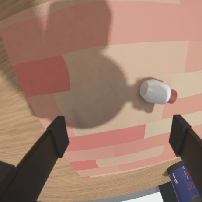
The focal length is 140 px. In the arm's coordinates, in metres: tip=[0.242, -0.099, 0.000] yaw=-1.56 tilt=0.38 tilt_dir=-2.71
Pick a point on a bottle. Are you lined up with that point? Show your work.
Bottle: at (183, 183)
Spot straight below the gripper: (112, 101)
Error right in the picture ~ 0.137 m
Error up in the picture ~ -0.207 m
Picture right, in the arm's axes = (cos(yaw), sin(yaw)) = (cos(-1.56), sin(-1.56)) = (0.011, -1.000)
Picture up, in the arm's axes = (-sin(yaw), cos(yaw)) = (1.000, 0.011)
Move = error right * picture right + error up * picture up = 0.137 * (0.011, -1.000) + (-0.207) * (1.000, 0.011) = (-0.205, -0.139) m
Target = tip + move = (0.242, -0.099) + (-0.205, -0.139) = (0.037, -0.238) m
Distance to move = sqrt((-0.205)**2 + (-0.139)**2) = 0.248 m
Lined up (within 0.02 m)? 0.248 >= 0.02, so no
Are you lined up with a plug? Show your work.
Plug: at (158, 92)
Spot straight below the gripper: (112, 101)
Error right in the picture ~ 0.036 m
Error up in the picture ~ 0.020 m
Picture right, in the arm's axes = (cos(yaw), sin(yaw)) = (cos(-1.56), sin(-1.56)) = (0.011, -1.000)
Picture up, in the arm's axes = (-sin(yaw), cos(yaw)) = (1.000, 0.011)
Move = error right * picture right + error up * picture up = 0.036 * (0.011, -1.000) + 0.020 * (1.000, 0.011) = (0.020, -0.036) m
Target = tip + move = (0.242, -0.099) + (0.020, -0.036) = (0.262, -0.135) m
Distance to move = sqrt(0.020**2 + (-0.036)**2) = 0.041 m
Lined up (within 0.02 m)? 0.041 >= 0.02, so no
